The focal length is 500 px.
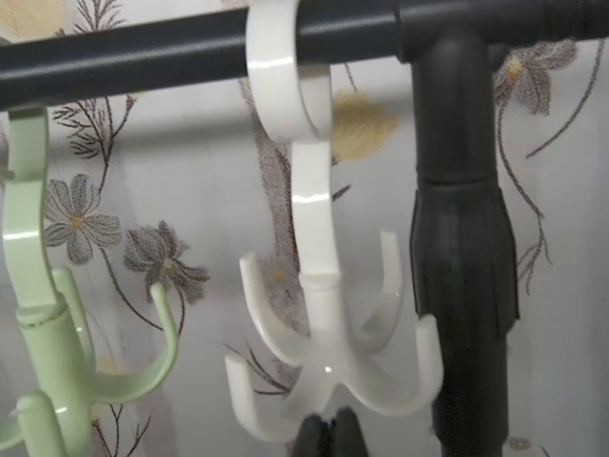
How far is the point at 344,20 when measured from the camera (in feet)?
0.429

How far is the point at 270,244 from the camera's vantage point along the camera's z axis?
57.6cm

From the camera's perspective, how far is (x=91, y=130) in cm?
53.7

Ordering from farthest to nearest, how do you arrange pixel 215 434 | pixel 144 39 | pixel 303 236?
pixel 215 434, pixel 303 236, pixel 144 39

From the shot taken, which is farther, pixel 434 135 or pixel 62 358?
pixel 62 358

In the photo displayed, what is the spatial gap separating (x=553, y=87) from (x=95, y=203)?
0.499 m

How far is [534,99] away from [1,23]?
542 millimetres

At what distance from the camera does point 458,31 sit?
0.128 m

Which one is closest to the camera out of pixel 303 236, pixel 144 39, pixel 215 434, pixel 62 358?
pixel 144 39

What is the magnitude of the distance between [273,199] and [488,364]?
1.334 ft

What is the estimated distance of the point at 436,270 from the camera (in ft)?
0.506

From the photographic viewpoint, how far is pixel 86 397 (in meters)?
0.188

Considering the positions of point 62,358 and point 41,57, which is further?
point 62,358

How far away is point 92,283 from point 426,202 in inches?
21.49

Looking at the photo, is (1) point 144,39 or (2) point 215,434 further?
(2) point 215,434

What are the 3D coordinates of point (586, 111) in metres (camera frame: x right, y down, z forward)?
(0.279, -0.109, 0.478)

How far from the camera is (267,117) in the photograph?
0.142m

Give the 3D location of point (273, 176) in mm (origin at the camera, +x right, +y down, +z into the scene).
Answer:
(-31, -56, 543)

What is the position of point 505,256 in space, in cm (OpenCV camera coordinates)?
(6.1, 0.7, 15.3)

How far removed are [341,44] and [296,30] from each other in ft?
0.042

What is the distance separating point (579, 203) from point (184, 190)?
0.420 m

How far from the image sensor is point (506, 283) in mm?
155

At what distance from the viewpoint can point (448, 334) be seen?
0.161 metres
